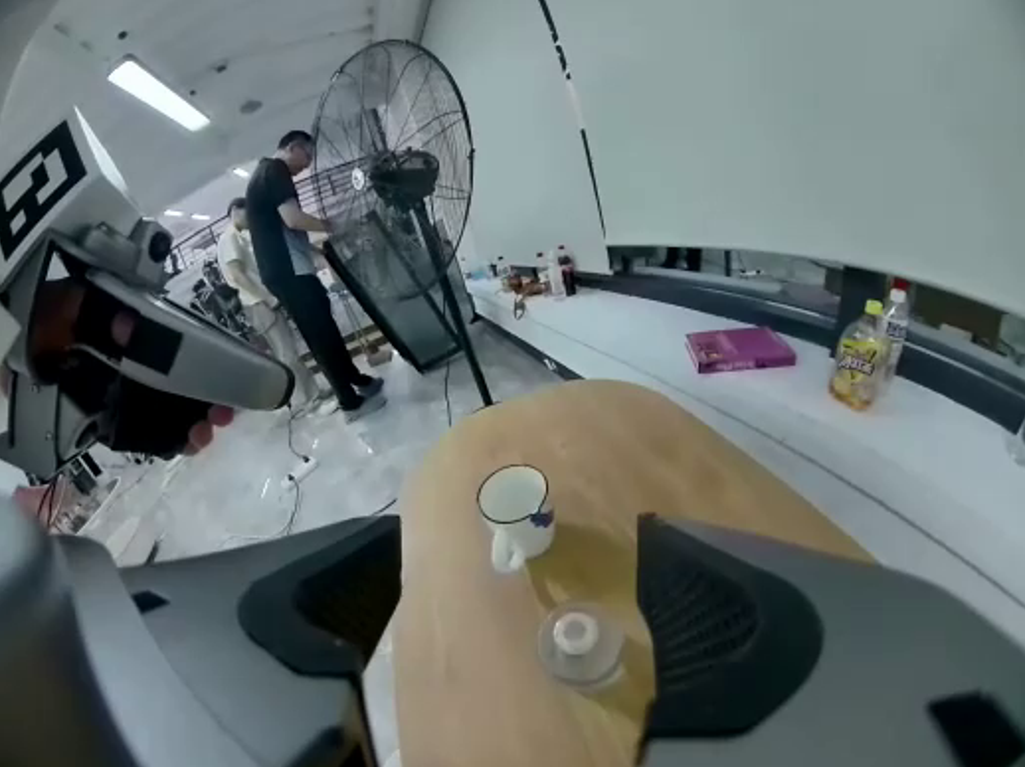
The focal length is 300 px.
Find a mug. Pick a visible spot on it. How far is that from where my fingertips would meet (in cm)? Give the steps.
Where the fingertips would meet: pixel (489, 517), depth ≈ 10.7 cm
Mug: pixel (513, 505), depth ≈ 31.8 cm
Forward = object depth − fingertip depth = 31.8 − 10.7 = 21.1 cm
Right of the fingertips ≈ 1.3 cm
Down from the fingertips ≈ 8.9 cm
Distance = √(forward² + right² + down²) = √(21.1² + 1.3² + 8.9²) = 22.9 cm
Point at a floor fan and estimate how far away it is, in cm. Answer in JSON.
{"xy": [390, 182], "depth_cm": 76.8}
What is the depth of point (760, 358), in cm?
57.0
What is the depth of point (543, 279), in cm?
146.0
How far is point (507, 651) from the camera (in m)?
0.233
